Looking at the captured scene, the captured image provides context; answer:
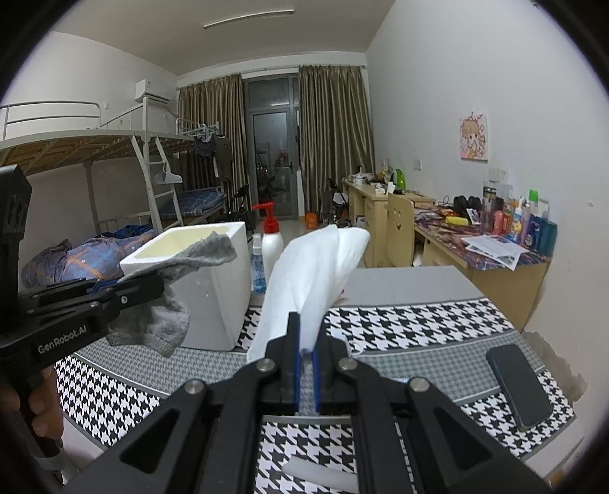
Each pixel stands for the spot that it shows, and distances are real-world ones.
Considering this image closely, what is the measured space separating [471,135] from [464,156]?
162 millimetres

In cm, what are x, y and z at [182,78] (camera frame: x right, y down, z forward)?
(-226.5, -334.0, 288.3)

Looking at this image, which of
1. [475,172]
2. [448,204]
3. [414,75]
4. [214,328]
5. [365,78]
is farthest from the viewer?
[365,78]

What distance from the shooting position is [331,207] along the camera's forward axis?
3.33m

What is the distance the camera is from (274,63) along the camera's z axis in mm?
2865

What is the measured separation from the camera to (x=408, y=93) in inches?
69.96

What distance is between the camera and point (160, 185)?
75.56 inches

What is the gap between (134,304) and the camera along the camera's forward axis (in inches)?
4.87

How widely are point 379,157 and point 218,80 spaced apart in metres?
3.04

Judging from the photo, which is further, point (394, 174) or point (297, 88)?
point (297, 88)

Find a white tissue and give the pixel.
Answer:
(308, 281)

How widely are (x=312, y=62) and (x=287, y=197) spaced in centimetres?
249.7

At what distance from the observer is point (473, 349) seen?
0.29 meters

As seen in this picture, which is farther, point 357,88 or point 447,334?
point 357,88

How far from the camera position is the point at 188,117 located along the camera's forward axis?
319.6 centimetres

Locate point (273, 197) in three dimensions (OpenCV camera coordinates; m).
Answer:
(-0.550, -1.073, 3.966)

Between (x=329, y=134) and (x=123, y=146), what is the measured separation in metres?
2.95

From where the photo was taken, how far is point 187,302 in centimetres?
29.4
